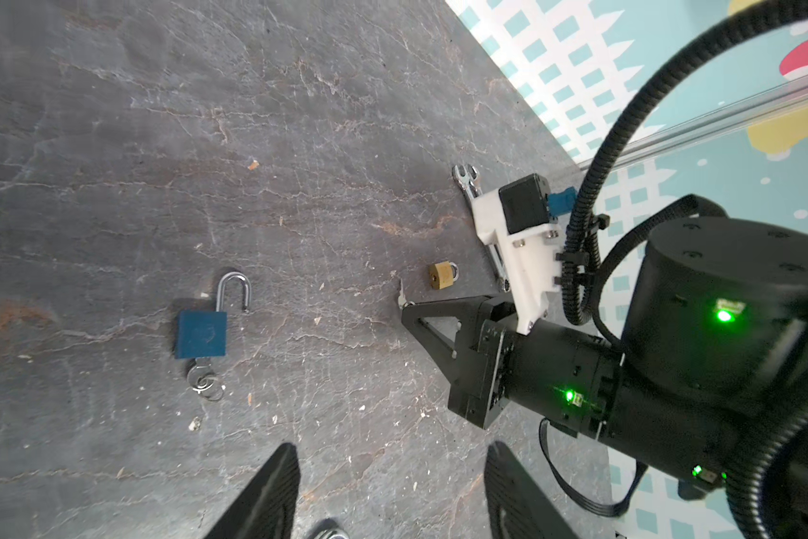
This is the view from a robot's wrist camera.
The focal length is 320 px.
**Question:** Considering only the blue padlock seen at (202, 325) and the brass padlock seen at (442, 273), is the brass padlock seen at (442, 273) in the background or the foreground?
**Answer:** the background

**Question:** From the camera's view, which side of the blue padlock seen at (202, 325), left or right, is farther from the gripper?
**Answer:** left

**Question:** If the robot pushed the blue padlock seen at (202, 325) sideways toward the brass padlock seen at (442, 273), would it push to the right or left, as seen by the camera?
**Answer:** right

